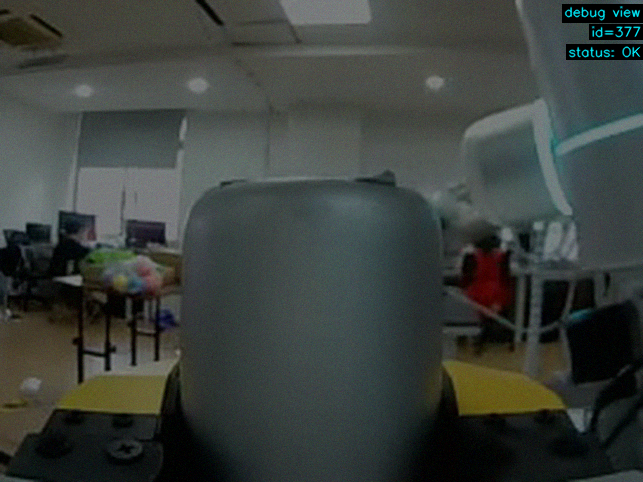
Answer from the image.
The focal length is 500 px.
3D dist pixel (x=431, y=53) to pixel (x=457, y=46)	0.2 m
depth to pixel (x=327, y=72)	4.4 m
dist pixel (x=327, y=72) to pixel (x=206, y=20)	1.3 m
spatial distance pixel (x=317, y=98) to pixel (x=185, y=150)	1.5 m
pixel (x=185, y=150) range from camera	5.1 m
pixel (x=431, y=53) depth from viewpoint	3.9 m
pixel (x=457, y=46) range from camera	3.8 m
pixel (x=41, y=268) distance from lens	4.6 m
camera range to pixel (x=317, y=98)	5.1 m
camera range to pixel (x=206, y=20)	3.5 m
